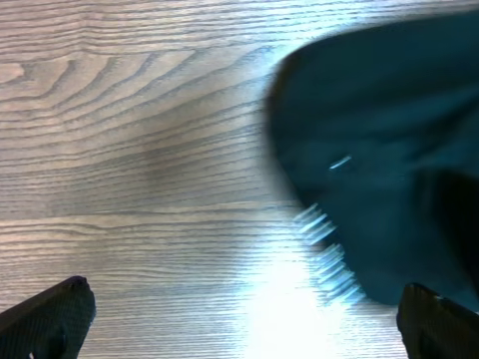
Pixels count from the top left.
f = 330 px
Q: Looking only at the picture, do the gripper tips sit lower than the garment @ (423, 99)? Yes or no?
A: Yes
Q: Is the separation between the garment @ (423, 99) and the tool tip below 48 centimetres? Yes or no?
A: Yes
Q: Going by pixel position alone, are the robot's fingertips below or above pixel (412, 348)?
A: Above
